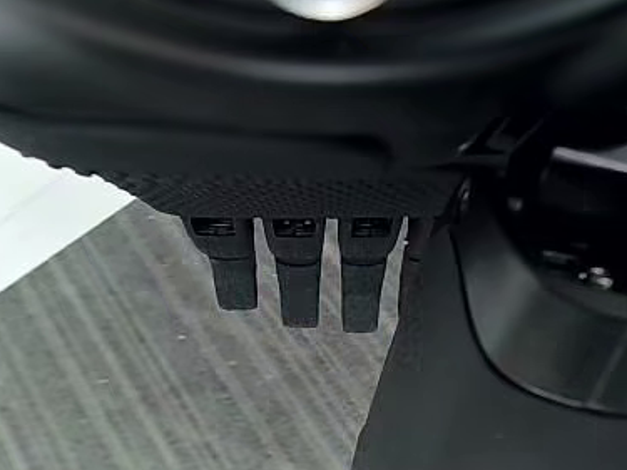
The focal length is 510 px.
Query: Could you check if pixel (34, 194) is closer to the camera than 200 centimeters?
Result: Yes.
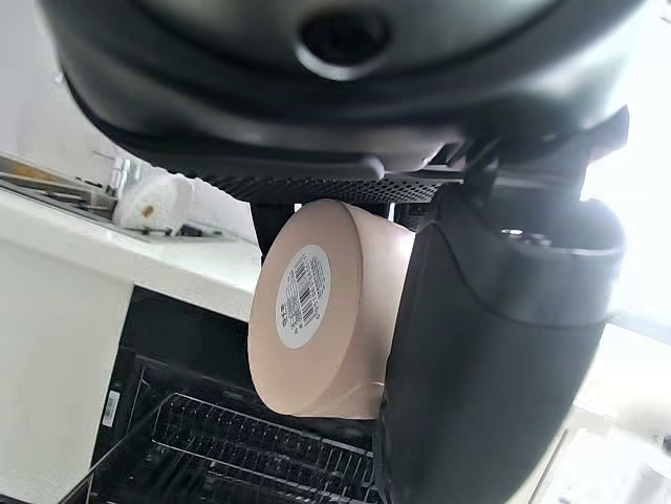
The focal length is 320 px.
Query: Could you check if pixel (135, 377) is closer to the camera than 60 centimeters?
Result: Yes.
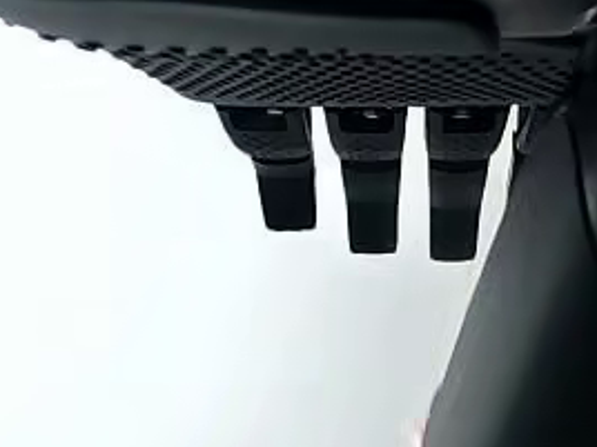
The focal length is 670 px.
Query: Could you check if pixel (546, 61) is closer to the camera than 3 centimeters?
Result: No.
